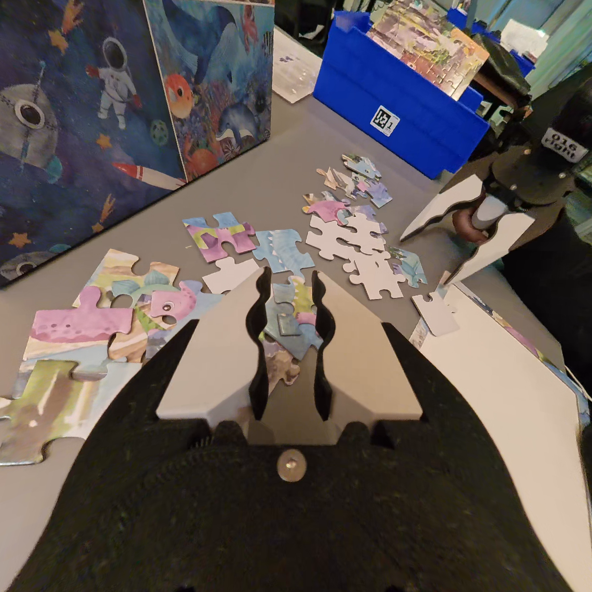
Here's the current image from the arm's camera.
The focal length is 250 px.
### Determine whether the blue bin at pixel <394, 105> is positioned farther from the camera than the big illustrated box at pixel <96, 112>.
yes

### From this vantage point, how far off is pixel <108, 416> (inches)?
approx. 2.5 inches

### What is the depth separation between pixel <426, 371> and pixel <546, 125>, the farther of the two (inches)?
approx. 51.6 inches

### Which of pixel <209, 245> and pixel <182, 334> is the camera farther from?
pixel <209, 245>

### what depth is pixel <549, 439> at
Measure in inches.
approx. 9.2 inches

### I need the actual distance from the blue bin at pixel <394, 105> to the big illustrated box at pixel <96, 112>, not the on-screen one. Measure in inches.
approx. 16.6 inches

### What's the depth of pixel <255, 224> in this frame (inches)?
approx. 9.3 inches

